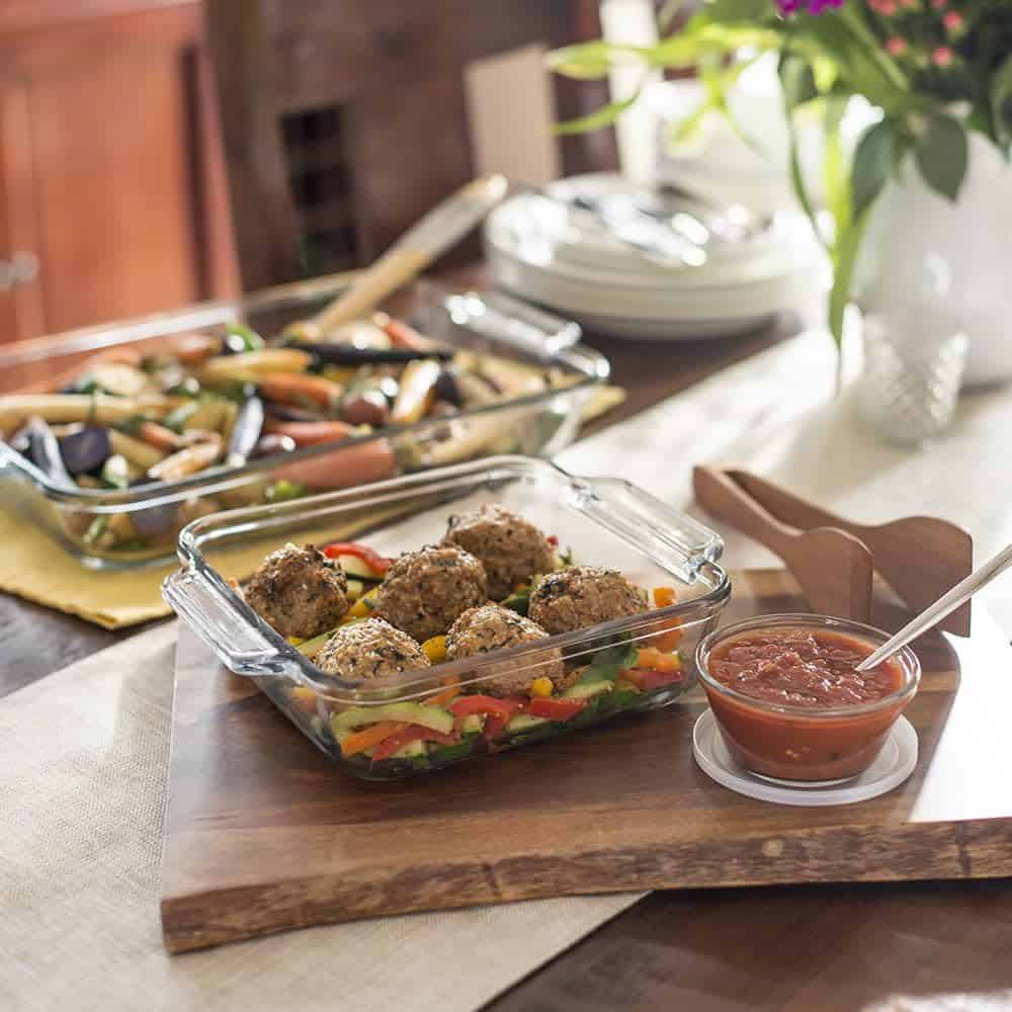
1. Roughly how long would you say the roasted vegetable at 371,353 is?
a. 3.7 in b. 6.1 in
a. 3.7 in
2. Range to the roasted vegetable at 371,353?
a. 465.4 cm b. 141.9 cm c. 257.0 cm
b. 141.9 cm
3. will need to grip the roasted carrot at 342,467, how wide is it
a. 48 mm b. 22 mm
b. 22 mm
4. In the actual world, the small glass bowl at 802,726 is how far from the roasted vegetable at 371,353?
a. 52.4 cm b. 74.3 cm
a. 52.4 cm
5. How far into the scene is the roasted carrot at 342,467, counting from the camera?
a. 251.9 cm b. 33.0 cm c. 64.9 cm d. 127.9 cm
d. 127.9 cm
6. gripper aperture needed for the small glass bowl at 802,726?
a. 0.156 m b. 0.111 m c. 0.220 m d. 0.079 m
d. 0.079 m
